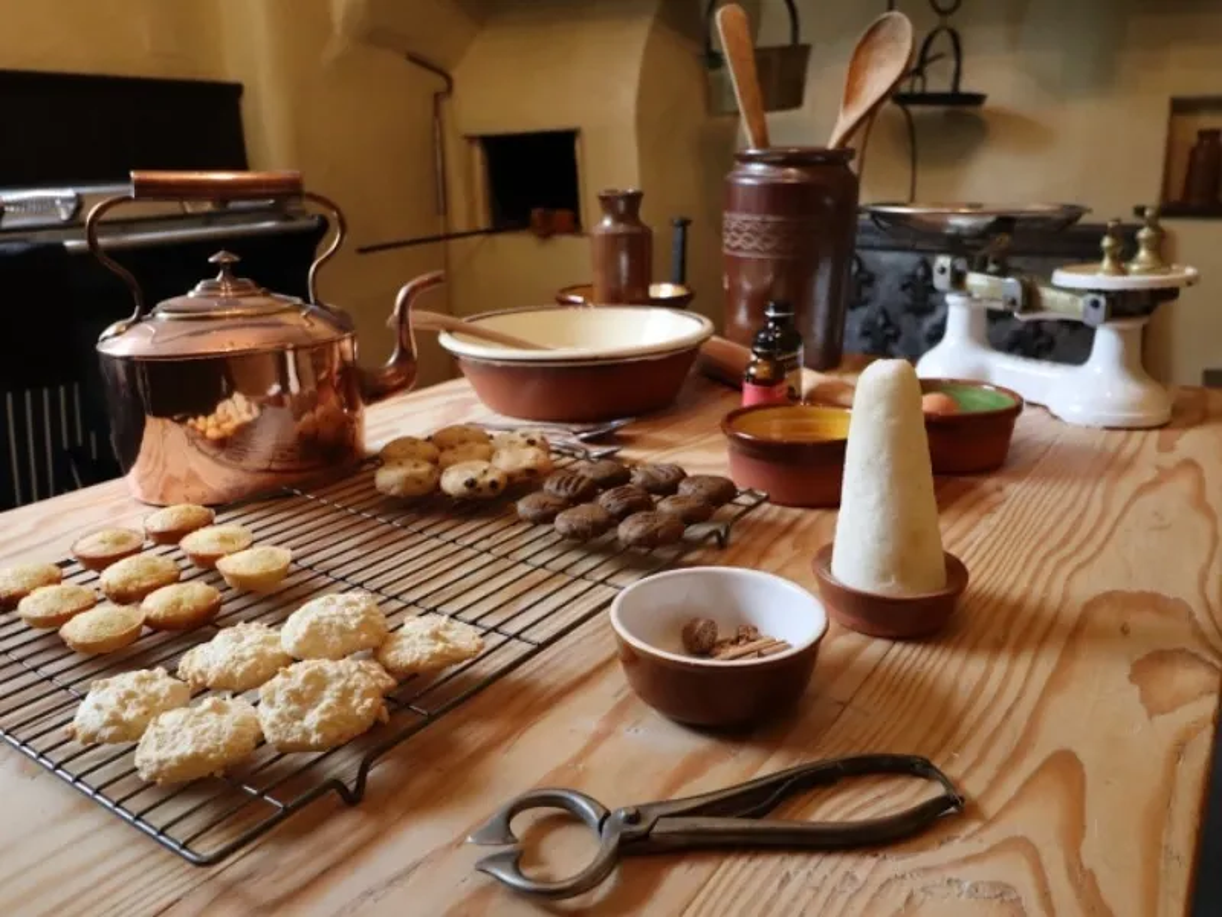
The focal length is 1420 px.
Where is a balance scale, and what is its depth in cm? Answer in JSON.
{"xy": [1042, 301], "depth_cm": 141.9}
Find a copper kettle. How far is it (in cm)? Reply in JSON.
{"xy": [239, 367], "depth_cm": 113.9}
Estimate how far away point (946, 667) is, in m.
0.92
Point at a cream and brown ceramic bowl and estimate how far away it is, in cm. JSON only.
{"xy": [582, 361], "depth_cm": 133.8}
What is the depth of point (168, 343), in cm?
114.0
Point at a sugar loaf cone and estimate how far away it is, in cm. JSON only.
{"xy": [889, 491], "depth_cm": 93.6}
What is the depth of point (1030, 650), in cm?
93.4
